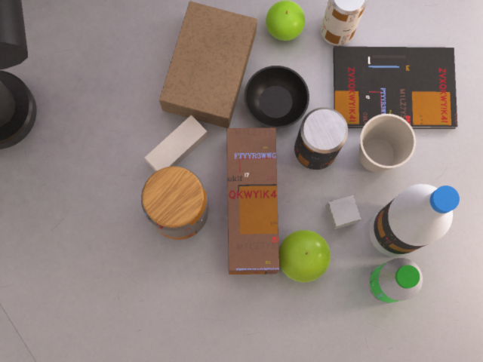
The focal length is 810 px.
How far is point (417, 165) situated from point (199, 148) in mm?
334

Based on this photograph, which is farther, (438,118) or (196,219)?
(438,118)

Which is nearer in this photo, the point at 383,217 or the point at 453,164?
the point at 383,217

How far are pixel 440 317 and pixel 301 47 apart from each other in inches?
18.25

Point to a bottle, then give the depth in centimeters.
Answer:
(395, 280), 108.0 centimeters

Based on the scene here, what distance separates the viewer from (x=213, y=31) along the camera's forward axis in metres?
1.215

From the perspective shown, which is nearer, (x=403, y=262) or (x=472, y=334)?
(x=403, y=262)

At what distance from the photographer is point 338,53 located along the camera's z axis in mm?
1258

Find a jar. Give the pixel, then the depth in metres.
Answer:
(175, 202), 1.094 metres

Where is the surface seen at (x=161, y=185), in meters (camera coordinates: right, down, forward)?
(-0.108, 0.006, 1.098)

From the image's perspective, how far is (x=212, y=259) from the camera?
3.970ft

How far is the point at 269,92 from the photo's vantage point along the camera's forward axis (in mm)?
1255

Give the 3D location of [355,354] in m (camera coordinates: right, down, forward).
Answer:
(0.167, 0.254, 1.186)

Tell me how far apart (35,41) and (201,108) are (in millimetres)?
296

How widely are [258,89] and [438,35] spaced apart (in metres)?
0.298

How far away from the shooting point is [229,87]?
1.199 metres

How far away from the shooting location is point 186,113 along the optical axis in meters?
1.227

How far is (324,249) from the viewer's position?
115.6cm

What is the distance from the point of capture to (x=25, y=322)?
119.0 centimetres
